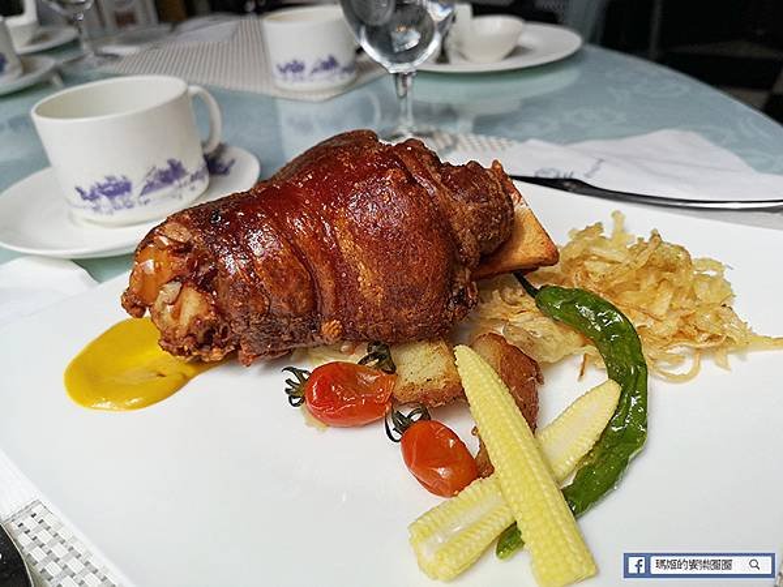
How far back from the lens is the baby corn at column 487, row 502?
392 millimetres
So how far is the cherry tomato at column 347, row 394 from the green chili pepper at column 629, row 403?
108 millimetres
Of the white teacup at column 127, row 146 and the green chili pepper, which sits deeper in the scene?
the white teacup
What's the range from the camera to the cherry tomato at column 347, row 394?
433 millimetres
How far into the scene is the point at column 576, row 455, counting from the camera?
407 millimetres
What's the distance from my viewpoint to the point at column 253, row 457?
423 millimetres
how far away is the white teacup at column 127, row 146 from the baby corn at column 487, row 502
286 millimetres
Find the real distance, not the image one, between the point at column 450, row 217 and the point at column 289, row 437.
111 millimetres
